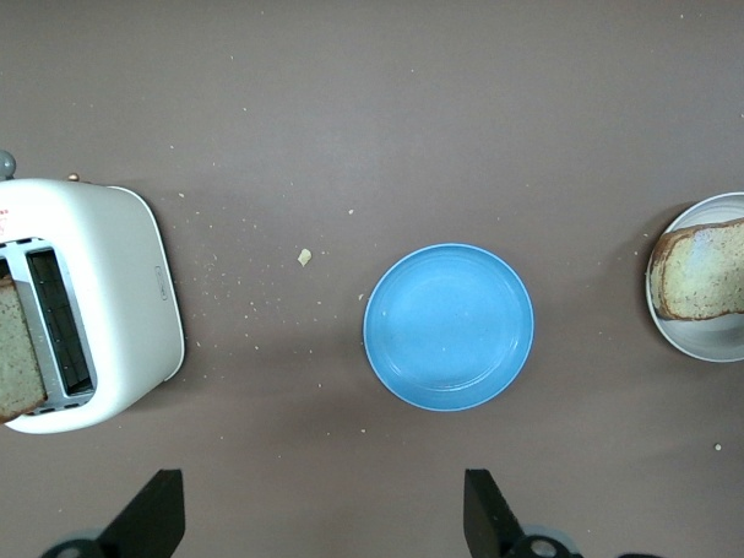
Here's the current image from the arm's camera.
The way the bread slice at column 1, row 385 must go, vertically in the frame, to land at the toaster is up.
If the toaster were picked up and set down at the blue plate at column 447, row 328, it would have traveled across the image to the right.
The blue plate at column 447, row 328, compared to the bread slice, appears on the right side in the image.
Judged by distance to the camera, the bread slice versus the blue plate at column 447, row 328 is closer.
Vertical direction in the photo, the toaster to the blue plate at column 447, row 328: down.
